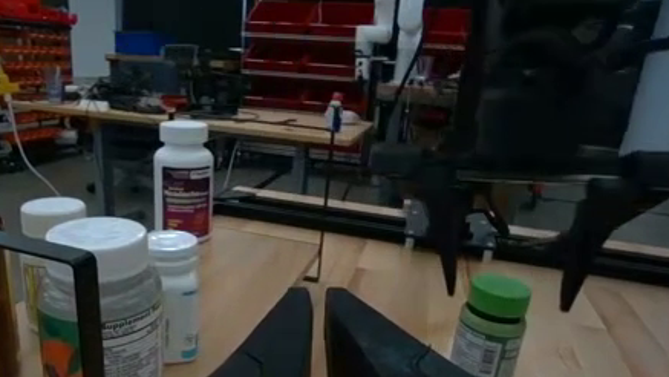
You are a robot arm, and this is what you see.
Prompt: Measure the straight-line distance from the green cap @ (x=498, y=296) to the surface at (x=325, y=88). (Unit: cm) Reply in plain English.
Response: The distance of the green cap @ (x=498, y=296) from the surface at (x=325, y=88) is about 355 centimetres.

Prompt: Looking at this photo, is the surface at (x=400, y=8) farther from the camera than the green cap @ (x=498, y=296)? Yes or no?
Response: Yes.

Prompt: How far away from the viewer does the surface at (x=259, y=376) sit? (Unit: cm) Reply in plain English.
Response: The camera is separated from the surface at (x=259, y=376) by 6 centimetres.

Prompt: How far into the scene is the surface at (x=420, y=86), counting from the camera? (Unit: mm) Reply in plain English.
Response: Seen from the camera, the surface at (x=420, y=86) lies at a depth of 2315 millimetres.

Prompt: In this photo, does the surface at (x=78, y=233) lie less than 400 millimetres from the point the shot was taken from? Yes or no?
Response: Yes.

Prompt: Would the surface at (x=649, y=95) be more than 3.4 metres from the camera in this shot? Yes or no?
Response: Yes.

